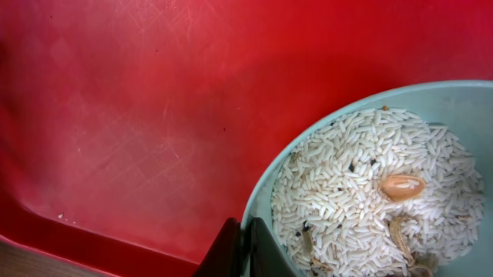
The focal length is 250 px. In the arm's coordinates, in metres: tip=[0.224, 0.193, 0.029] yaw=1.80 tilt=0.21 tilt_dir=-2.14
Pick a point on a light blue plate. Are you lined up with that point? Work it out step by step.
Light blue plate: at (452, 103)
Where the gripper would land: (254, 184)
Gap right in the image ≈ 0.075 m
Gap up in the image ≈ 0.046 m
Image right, in the arm's axes = (cos(yaw), sin(yaw)) = (cos(1.80), sin(1.80)) = (-0.227, 0.974)
Image up, in the arm's axes = (-sin(yaw), cos(yaw)) = (-0.974, -0.227)
Move = gap right × image right + gap up × image up = 0.075 × (-0.227, 0.974) + 0.046 × (-0.974, -0.227) = (-0.062, 0.063) m
Target = tip + move = (0.224, 0.193) + (-0.062, 0.063) = (0.162, 0.256) m
Distance to move = √((-0.062)² + 0.063²) = 0.088 m
Lined up (within 0.02 m)? 0.088 ≥ 0.02, so no
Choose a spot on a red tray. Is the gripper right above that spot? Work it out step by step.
Red tray: at (163, 91)
Where the gripper would land: (254, 184)
Gap right in the image ≈ -0.046 m
Gap up in the image ≈ 0.048 m
Image right, in the arm's axes = (cos(yaw), sin(yaw)) = (cos(1.80), sin(1.80)) = (-0.227, 0.974)
Image up, in the arm's axes = (-sin(yaw), cos(yaw)) = (-0.974, -0.227)
Move = gap right × image right + gap up × image up = -0.046 × (-0.227, 0.974) + 0.048 × (-0.974, -0.227) = (-0.036, -0.056) m
Target = tip + move = (0.224, 0.193) + (-0.036, -0.056) = (0.188, 0.137) m
Distance to move = √((-0.036)² + (-0.056)²) = 0.067 m
Lined up (within 0.02 m)? 0.067 ≥ 0.02, so no
